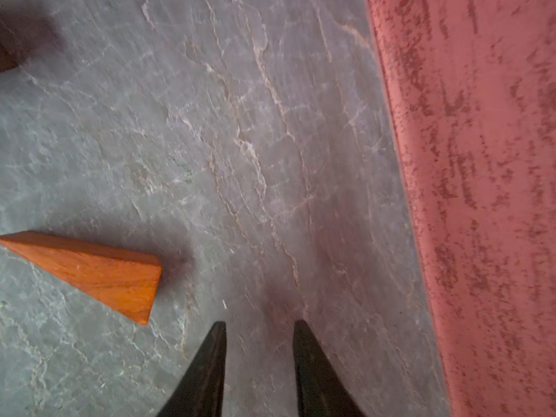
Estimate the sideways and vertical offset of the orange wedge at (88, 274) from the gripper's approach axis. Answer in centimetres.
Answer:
left: 7.0 centimetres, up: 2.1 centimetres
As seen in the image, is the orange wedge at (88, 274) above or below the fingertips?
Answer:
above
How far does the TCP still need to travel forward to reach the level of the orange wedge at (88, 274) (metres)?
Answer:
0.011 metres
